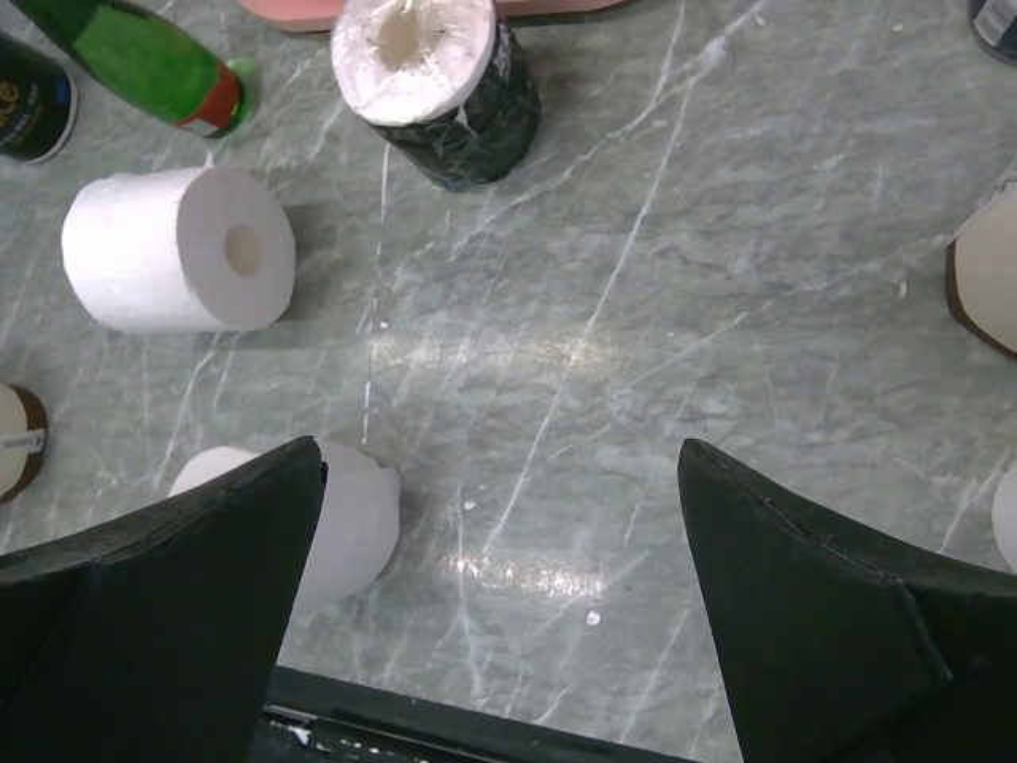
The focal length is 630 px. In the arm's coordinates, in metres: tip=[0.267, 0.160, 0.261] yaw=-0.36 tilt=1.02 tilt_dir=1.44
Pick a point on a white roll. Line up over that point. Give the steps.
White roll: pixel (181, 250)
Going straight down, the gripper lands at: (657, 448)
Gap right in the image ≈ -0.267 m
Gap up in the image ≈ 0.120 m
Image right, in the arm's axes = (cos(yaw), sin(yaw)) = (cos(-0.36), sin(-0.36)) = (0.936, -0.352)
Image up, in the arm's axes = (-sin(yaw), cos(yaw)) = (0.352, 0.936)
Move = gap right * image right + gap up * image up = -0.267 * (0.936, -0.352) + 0.120 * (0.352, 0.936) = (-0.208, 0.206) m
Goal = tip + move = (0.267, 0.160) + (-0.208, 0.206) = (0.059, 0.366) m
Distance to move = sqrt((-0.208)^2 + 0.206^2) = 0.293 m
Lined up already (within 0.02 m)? 0.293 >= 0.02, so no
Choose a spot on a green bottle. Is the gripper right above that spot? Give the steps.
Green bottle: pixel (143, 56)
Going straight down, the gripper lands at: (657, 448)
Gap right in the image ≈ -0.328 m
Gap up in the image ≈ 0.268 m
Image right, in the arm's axes = (cos(yaw), sin(yaw)) = (cos(-0.36), sin(-0.36)) = (0.936, -0.352)
Image up, in the arm's axes = (-sin(yaw), cos(yaw)) = (0.352, 0.936)
Move = gap right * image right + gap up * image up = -0.328 * (0.936, -0.352) + 0.268 * (0.352, 0.936) = (-0.213, 0.366) m
Goal = tip + move = (0.267, 0.160) + (-0.213, 0.366) = (0.054, 0.526) m
Distance to move = sqrt((-0.213)^2 + 0.366^2) = 0.423 m
Lined up (within 0.02 m)? 0.423 >= 0.02, so no
